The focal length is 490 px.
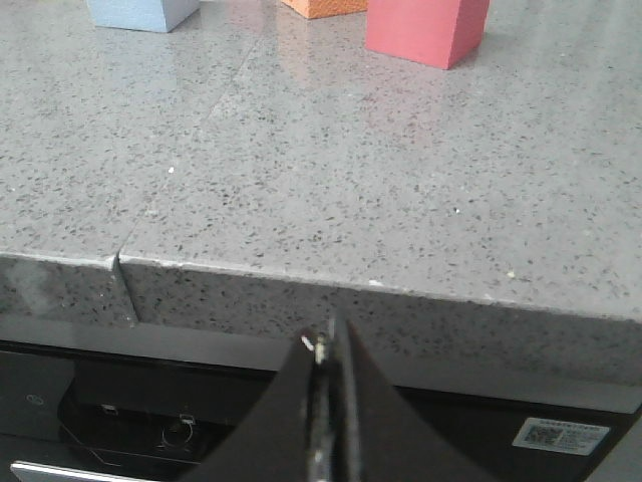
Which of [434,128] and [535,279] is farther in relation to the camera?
[434,128]

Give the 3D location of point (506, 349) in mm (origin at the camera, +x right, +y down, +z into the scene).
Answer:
(71, 45, 187)

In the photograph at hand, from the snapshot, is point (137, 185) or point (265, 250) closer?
point (265, 250)

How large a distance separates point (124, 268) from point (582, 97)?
26.7cm

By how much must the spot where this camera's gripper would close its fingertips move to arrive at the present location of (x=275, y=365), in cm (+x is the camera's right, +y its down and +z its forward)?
(-2.3, 3.2, 11.7)

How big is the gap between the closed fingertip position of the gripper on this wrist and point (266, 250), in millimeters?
80

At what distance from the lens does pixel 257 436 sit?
72 millimetres

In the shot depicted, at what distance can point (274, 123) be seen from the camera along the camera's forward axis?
0.264m

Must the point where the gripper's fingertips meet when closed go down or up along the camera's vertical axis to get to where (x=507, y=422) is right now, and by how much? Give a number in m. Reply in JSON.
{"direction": "down", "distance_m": 0.064}

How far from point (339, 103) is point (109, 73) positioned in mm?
144

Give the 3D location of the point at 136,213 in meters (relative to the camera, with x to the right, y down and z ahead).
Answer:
(-0.075, -0.007, 0.205)

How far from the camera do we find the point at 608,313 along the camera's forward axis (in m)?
0.170

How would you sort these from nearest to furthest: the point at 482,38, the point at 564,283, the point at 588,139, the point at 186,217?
the point at 564,283 < the point at 186,217 < the point at 588,139 < the point at 482,38

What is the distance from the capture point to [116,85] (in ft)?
0.966

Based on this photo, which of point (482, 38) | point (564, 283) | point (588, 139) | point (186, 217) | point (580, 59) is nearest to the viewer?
point (564, 283)

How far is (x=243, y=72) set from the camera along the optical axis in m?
0.311

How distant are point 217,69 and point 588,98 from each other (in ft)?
0.735

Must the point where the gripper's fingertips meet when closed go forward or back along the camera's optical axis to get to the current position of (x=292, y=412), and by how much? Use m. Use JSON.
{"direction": "back", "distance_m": 0.038}

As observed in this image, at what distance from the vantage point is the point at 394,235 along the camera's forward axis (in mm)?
197

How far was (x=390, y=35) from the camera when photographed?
12.88 inches

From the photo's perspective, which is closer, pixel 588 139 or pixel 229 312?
pixel 229 312

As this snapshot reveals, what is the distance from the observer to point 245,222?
0.664ft

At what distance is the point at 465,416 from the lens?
245 millimetres

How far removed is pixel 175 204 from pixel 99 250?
0.036 m

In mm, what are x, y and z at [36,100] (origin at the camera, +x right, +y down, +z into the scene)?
(-157, -71, 278)

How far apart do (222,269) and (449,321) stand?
86 mm
